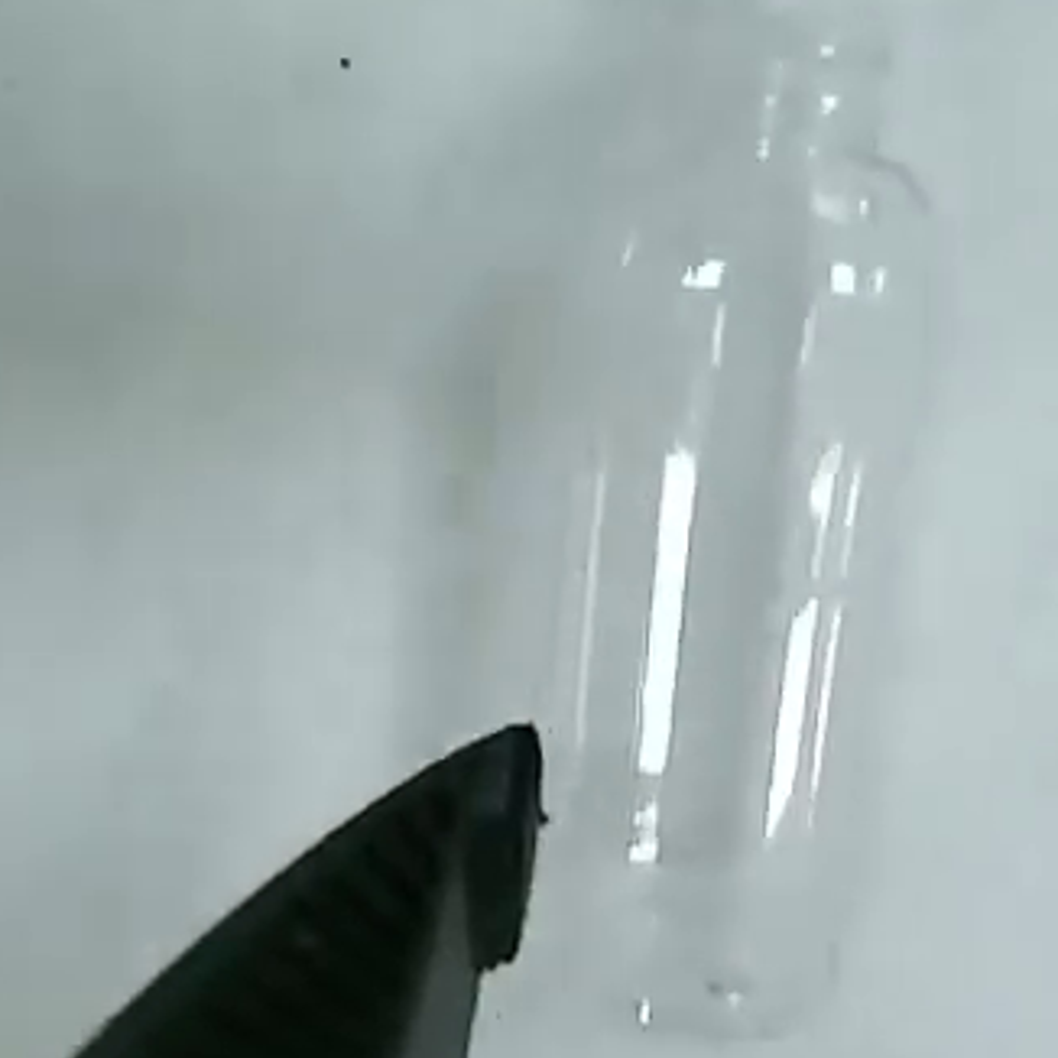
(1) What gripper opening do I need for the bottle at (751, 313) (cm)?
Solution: 4.6
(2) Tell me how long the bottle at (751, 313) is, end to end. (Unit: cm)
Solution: 13.4
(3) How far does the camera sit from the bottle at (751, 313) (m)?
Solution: 0.188
